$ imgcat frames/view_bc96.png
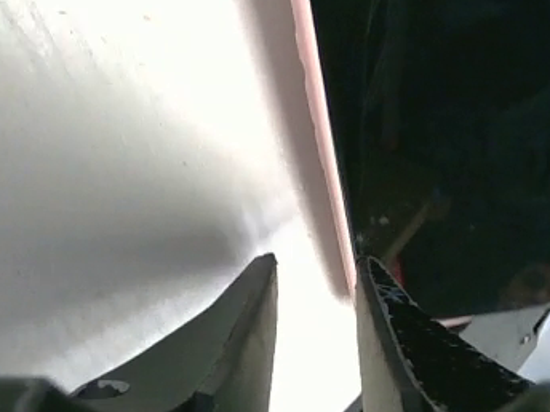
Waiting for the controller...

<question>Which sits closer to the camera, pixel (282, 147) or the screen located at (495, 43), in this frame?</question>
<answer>The screen located at (495, 43).</answer>
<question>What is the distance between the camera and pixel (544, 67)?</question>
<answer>4.6 inches.</answer>
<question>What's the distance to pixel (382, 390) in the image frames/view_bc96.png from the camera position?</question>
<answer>3.5 inches.</answer>
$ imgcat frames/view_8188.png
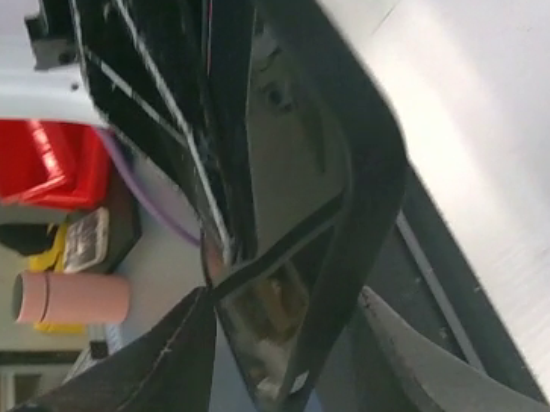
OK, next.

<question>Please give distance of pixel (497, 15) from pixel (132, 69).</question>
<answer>10.8 inches.</answer>
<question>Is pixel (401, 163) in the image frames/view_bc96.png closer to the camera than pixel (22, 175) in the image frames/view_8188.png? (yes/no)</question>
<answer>Yes.</answer>
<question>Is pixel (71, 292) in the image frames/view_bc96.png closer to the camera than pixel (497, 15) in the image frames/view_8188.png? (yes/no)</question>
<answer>Yes.</answer>
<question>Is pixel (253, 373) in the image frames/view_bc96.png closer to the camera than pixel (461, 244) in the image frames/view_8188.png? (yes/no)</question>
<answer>Yes.</answer>
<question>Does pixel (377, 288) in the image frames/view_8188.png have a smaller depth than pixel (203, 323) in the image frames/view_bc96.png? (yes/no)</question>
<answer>No.</answer>
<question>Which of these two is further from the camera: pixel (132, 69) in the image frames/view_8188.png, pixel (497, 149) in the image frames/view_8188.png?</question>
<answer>Pixel (497, 149) in the image frames/view_8188.png.</answer>
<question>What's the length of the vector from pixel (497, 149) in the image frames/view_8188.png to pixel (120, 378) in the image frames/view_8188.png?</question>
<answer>12.3 inches.</answer>
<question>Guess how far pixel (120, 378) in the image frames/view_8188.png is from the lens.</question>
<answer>3.5 inches.</answer>
